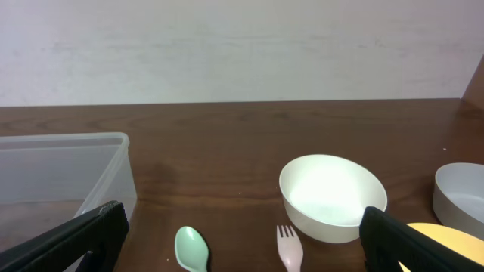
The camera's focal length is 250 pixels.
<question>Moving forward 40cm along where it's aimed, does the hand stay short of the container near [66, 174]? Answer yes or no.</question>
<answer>No</answer>
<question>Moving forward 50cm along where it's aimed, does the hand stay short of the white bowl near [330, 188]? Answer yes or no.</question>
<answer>No</answer>
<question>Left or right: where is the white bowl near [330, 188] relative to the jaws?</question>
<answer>Right</answer>
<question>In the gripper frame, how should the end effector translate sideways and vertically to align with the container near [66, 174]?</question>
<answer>Left: 22.6cm, down: 10.5cm</answer>
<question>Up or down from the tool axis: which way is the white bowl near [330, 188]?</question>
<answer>Down</answer>
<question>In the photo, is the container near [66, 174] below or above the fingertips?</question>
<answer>Above</answer>
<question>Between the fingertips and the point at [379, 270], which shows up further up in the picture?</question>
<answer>The fingertips</answer>
